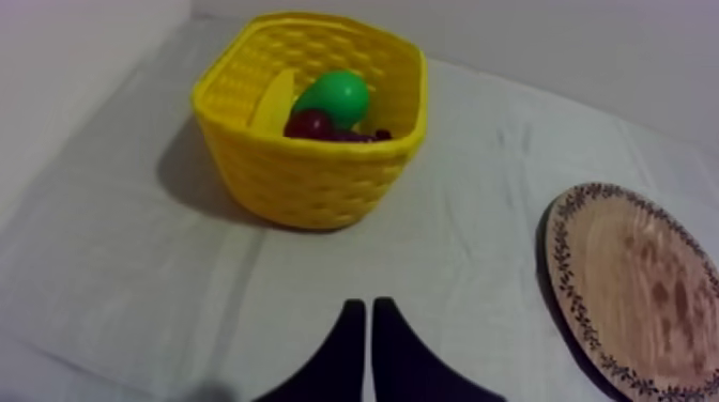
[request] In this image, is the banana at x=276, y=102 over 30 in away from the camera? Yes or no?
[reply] No
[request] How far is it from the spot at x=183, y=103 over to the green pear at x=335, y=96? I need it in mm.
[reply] 199
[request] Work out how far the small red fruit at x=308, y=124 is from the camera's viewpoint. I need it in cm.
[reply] 37.6
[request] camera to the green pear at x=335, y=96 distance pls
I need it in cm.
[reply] 40.8
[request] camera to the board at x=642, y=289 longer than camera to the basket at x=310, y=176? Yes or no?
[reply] Yes
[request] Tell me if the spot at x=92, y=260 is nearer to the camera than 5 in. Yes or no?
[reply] No
